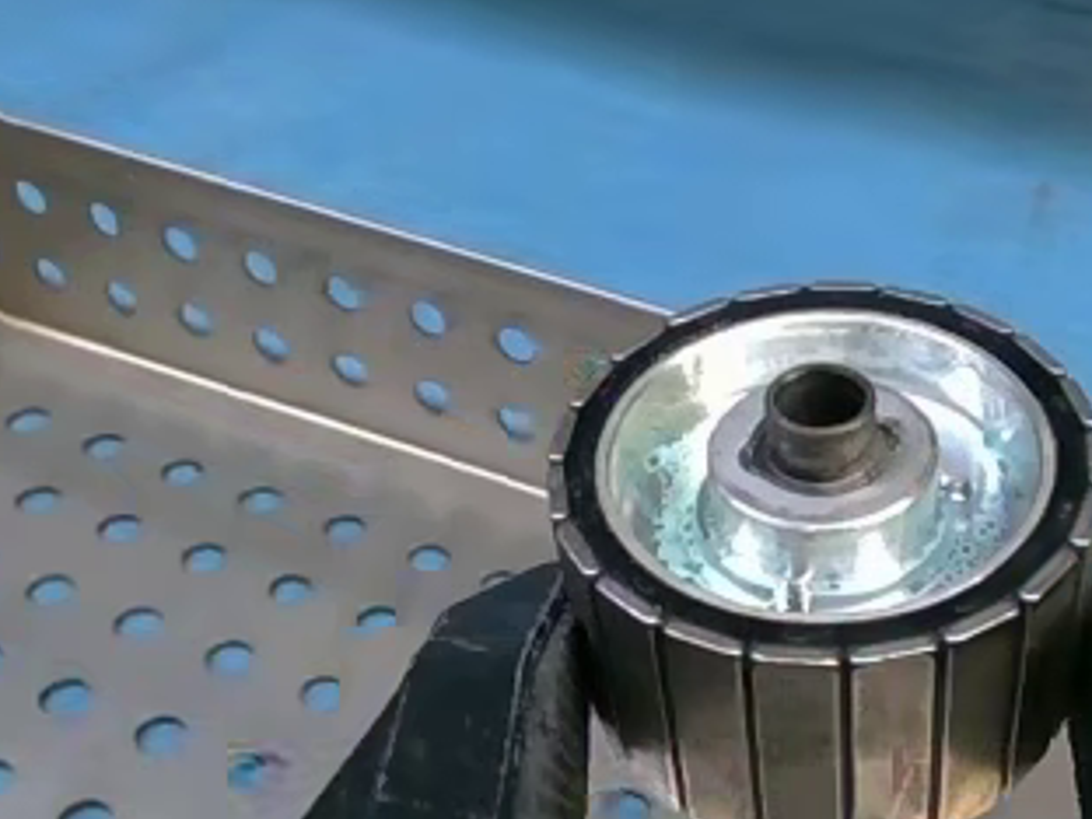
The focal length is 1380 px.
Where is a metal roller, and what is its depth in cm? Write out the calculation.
Pixel: (827, 495)
Edge pixels: (565, 567), (1090, 567)
Size in the image = 1090 − 565 = 525 px
Real size ≈ 3.2 cm
Distance from the camera = focal length × real size ÷ size in the image = 1380 × 3.2 ÷ 525 = 8.4 cm
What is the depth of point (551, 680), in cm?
8.5
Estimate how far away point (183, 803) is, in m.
0.17
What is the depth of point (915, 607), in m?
0.08
